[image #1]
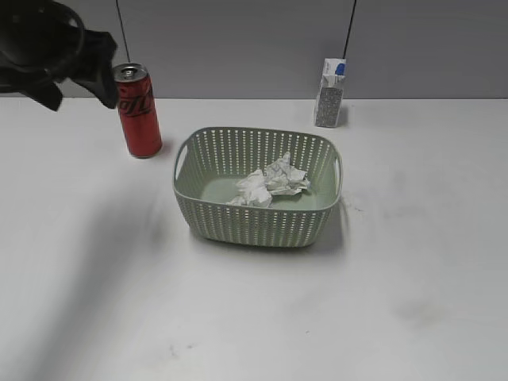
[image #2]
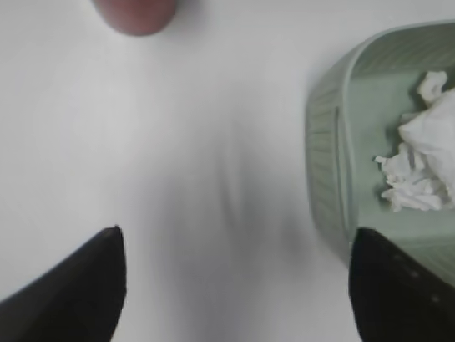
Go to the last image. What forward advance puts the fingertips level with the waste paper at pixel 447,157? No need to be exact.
The waste paper at pixel 447,157: 168 millimetres.
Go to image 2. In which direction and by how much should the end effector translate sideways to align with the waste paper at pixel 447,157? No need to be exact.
Should be 148 millimetres to the right.
